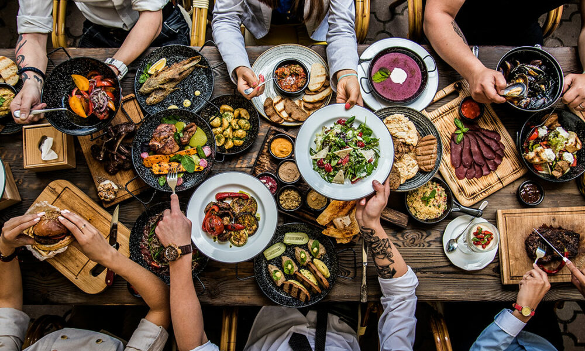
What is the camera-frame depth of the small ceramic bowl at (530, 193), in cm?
241.2
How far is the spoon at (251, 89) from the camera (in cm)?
231.4
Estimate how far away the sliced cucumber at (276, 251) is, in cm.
234.4
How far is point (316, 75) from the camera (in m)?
2.518
